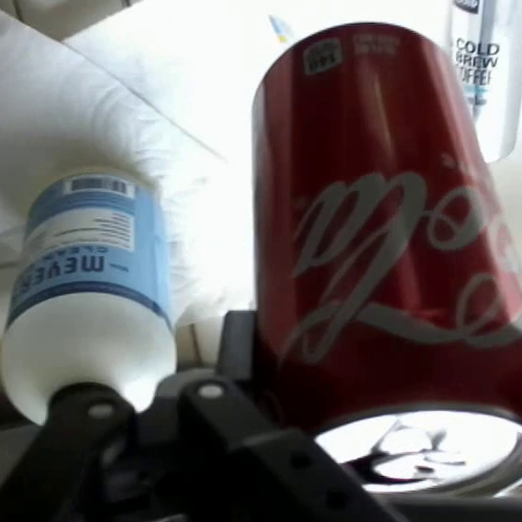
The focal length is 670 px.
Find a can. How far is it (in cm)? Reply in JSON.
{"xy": [402, 350], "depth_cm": 12.6}
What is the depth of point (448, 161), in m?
0.154
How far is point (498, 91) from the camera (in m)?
0.500
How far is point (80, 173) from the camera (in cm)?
31.2
